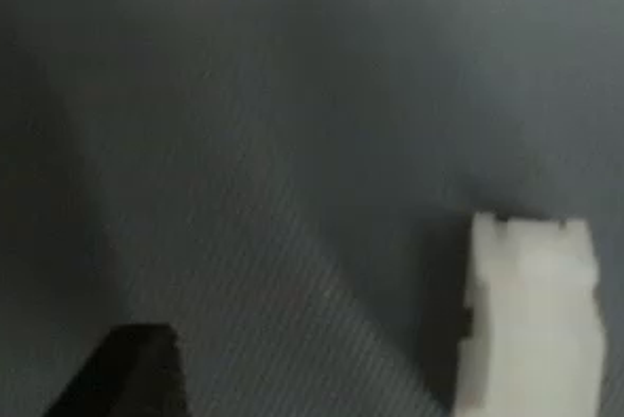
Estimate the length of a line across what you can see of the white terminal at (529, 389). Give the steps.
Physical span ≈ 1.2 cm
Edge pixels: (456, 383), (599, 396)
Apparent span = sqrt((599 - 456)^2 + (396 - 383)^2) = 144 px
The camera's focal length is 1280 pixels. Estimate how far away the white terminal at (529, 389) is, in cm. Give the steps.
Depth = focal length * physical span / apparent span = 1280 * 1.2 / 144 = 10.7 cm
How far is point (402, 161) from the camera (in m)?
0.127
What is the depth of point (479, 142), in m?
0.127
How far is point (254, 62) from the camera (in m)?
0.125
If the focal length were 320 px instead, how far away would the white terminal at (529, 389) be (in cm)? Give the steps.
Depth = focal length * physical span / apparent span = 320 * 1.2 / 144 = 2.7 cm
